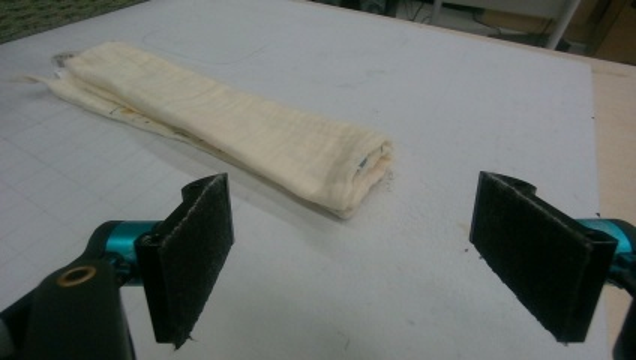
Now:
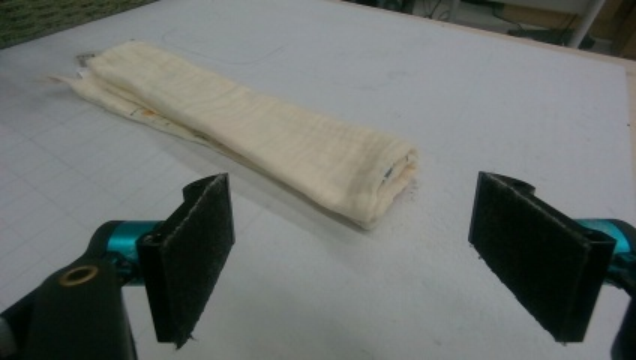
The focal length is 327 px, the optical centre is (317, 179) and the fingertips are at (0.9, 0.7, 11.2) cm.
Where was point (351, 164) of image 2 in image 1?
[328, 156]
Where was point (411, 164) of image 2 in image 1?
[386, 155]
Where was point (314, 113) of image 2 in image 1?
[292, 109]
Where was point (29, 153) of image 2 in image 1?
[4, 152]
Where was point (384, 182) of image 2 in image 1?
[359, 171]
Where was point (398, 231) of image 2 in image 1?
[374, 220]
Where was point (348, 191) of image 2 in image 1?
[324, 181]
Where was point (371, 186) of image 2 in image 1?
[346, 176]
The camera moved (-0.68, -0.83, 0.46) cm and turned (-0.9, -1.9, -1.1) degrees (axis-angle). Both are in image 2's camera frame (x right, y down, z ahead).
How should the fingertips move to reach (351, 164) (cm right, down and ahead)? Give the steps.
Match in image 1: (328, 156)
Lens distortion: small
With the camera's turn undone = (328, 156) rotated by (0.9, 1.9, 1.1) degrees = (339, 151)
Parallax in y = 151 − 164 = -13 px
Pixels from centre = 151 − 179 = -28 px
Depth = (focal length × move down − pixels from centre × move ahead) ÷ parallax = (327 × (-0.83) − (-28) × 0.46) ÷ (-13) = (-271.41 − (-12.88)) ÷ (-13) = -258.53 ÷ (-13) = 19.9 cm
Right of the camera = (x − centre x) × depth ÷ focal length = (351 − 317) × 19.9 ÷ 327 = 2.1 cm
Down from the camera = (y − centre y) × depth ÷ focal length = (164 − 179) × 19.9 ÷ 327 = -0.9 cm
Offset = (right, down, depth) − fingertips = (2.1, -0.9, 19.9) − (0.9, 0.7, 11.2) = (1.2, -1.6, 8.7) cm
Would the fingertips close on that exact spot? no
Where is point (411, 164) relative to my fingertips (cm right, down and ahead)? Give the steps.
Match in image 1: (386, 155)
Lens distortion: small
With the camera's turn undone = (386, 155) rotated by (0.9, 1.9, 1.1) degrees = (398, 151)
Parallax in x = 398 − 411 = -13 px
Pixels from centre = 398 − 317 = 81 px
Depth = (focal length × move right − pixels from centre × move ahead) ÷ parallax = (327 × (-0.68) − 81 × 0.46) ÷ (-13) = (-222.36 − 37.26) ÷ (-13) = -259.62 ÷ (-13) = 20.0 cm
Right of the camera = (x − centre x) × depth ÷ focal length = (411 − 317) × 20.0 ÷ 327 = 5.7 cm
Down from the camera = (y − centre y) × depth ÷ focal length = (164 − 179) × 20.0 ÷ 327 = -0.9 cm
Offset = (right, down, depth) − fingertips = (5.7, -0.9, 20.0) − (0.9, 0.7, 11.2) = (4.8, -1.6, 8.8) cm
Would the fingertips close on that exact spot? no
